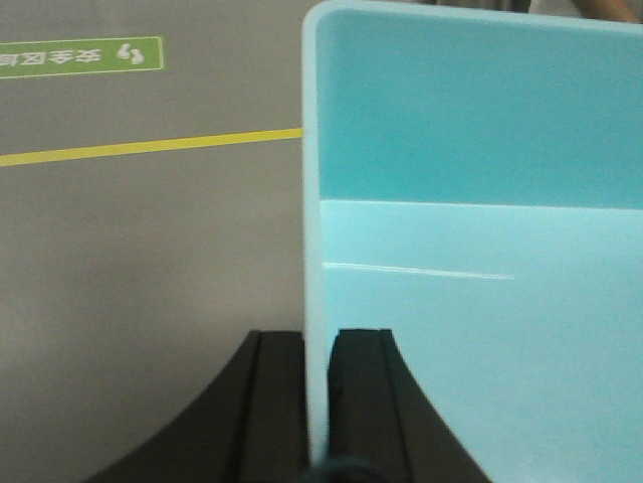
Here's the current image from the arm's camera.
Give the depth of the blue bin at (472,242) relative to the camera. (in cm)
24.7 centimeters
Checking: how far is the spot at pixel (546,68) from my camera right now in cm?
17.4 centimeters
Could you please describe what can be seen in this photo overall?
A light blue, open bin-like container fills the right side of the view, with its pale rim running down the middle. To the left is a plain grey floor with a yellow line and a green label bearing white characters and footprint symbols. Dark gripper fingers reach in from the bottom, on either side of the container's rim.
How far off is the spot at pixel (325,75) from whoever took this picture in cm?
17.1 centimeters
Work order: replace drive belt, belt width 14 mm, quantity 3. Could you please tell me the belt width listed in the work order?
14 mm
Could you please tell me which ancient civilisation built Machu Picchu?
The Inca civilisation
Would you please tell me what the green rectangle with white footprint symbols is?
A floor sign or label
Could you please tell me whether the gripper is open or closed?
The gripper appears to be nearly closed, with its fingers on either side of the container's rim.
